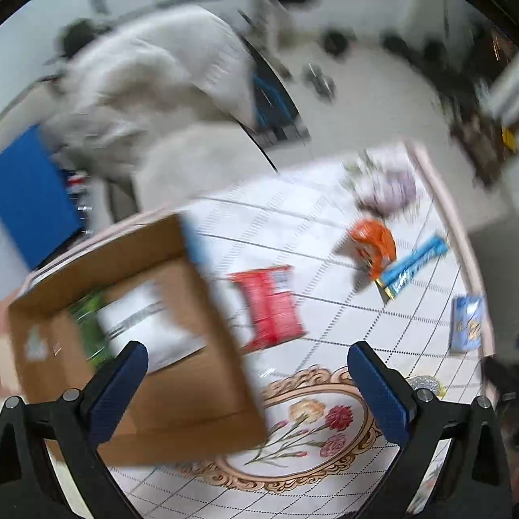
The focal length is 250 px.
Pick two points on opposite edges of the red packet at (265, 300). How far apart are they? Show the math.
Actual span ≈ 10.2 cm
Edge pixels: (258, 268), (276, 344)
Apparent span = √((276 - 258)² + (344 - 268)²) = 78 px
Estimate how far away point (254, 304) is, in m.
0.30
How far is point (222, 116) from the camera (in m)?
0.70
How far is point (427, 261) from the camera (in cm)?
32.7
